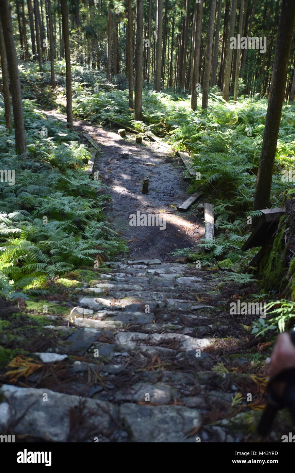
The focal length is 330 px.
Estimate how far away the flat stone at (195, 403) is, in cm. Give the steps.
Edges: (183, 402), (205, 402)
Actual span ≈ 14.5 cm
Span in pixels = 205 − 183 = 22 px
Distance = focal length × actual span / span in pixels = 330 × 14.5 / 22 = 217.5 cm
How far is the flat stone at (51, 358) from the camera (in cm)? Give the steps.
Edges: (35, 355), (67, 355)
Actual span ≈ 24.8 cm
Span in pixels = 67 − 35 = 32 px
Distance = focal length × actual span / span in pixels = 330 × 24.8 / 32 = 255.8 cm
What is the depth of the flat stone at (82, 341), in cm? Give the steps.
Edges: (93, 329), (69, 354)
Actual span ≈ 31.8 cm
Span in pixels = √((93 − 69)² + (354 − 329)²) = 35 px
Distance = focal length × actual span / span in pixels = 330 × 31.8 / 35 = 299.8 cm
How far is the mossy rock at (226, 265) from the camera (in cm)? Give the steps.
Edges: (217, 265), (233, 265)
Actual span ≈ 35.5 cm
Span in pixels = 233 − 217 = 16 px
Distance = focal length × actual span / span in pixels = 330 × 35.5 / 16 = 732.2 cm
